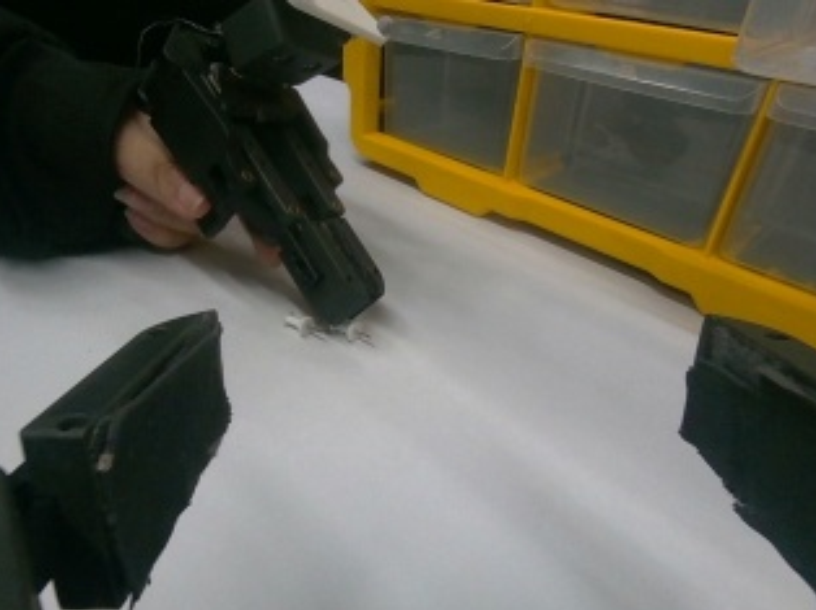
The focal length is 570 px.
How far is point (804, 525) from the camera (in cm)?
7.0
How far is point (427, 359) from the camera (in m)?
0.239
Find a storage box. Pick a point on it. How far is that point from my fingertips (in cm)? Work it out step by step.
Where the fingertips would meet: pixel (441, 344), depth ≈ 11.2 cm
Storage box: pixel (640, 123), depth ≈ 27.8 cm
Ahead = object depth - fingertip depth = 27.8 - 11.2 = 16.6 cm
Right of the fingertips ≈ 11.2 cm
Down from the fingertips ≈ -9.9 cm
Distance = √(ahead² + right² + down²) = √(16.6² + 11.2² + (-9.9)²) = 22.3 cm
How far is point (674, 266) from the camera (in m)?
0.279
